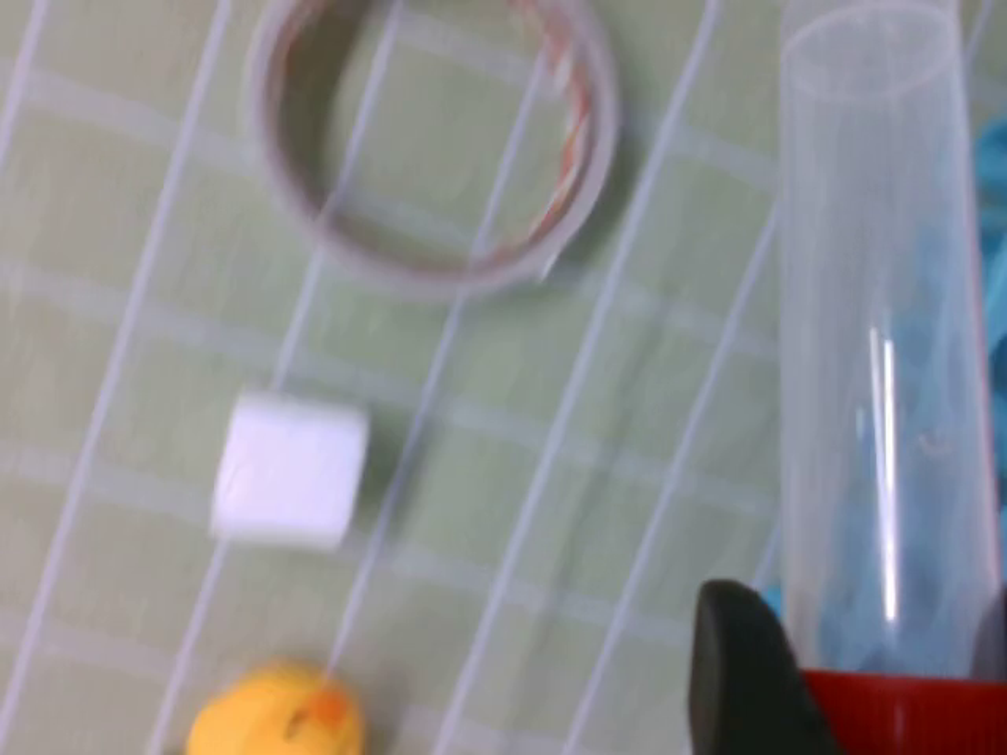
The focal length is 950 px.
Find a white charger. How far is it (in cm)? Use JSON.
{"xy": [291, 464], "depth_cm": 25.3}
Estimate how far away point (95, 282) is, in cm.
25.8
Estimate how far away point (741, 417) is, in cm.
31.5
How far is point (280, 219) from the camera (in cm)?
26.8
